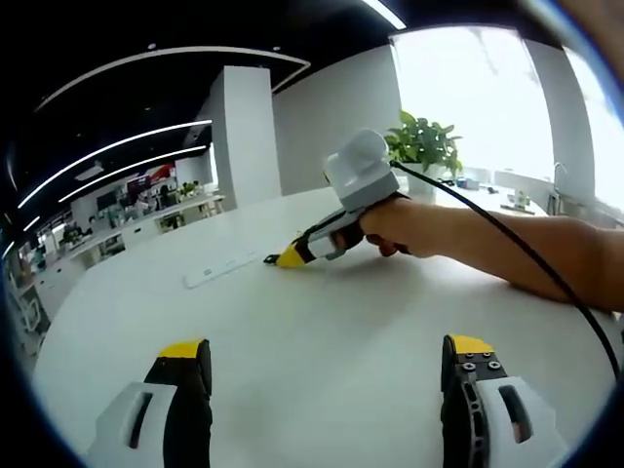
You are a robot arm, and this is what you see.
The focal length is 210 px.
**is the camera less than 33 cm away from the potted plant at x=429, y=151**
no

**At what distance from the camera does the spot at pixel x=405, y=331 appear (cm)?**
Maybe 15.8 cm.

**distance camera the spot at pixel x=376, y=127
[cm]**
Roughly 205.2 cm from the viewpoint.

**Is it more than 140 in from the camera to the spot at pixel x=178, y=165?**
yes

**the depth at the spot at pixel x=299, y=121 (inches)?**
Roughly 105.5 in.

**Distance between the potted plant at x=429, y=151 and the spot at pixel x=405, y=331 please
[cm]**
About 76.5 cm.

